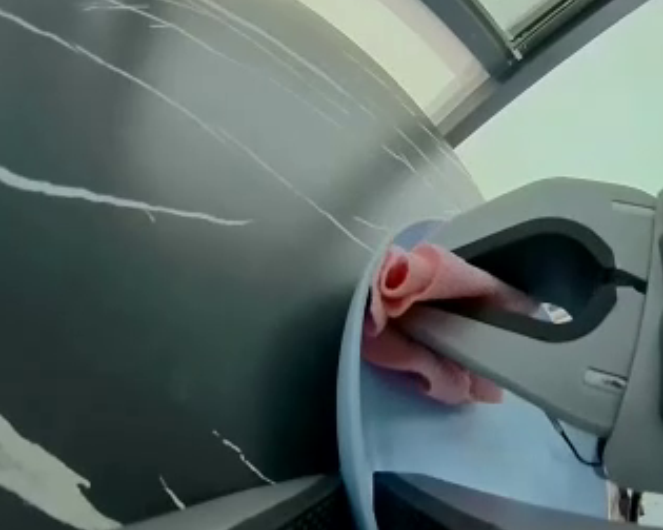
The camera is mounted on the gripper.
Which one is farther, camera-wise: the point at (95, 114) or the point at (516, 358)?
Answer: point at (95, 114)
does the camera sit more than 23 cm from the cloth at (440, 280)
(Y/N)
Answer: N
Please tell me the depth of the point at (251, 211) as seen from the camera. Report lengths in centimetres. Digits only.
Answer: 14.6
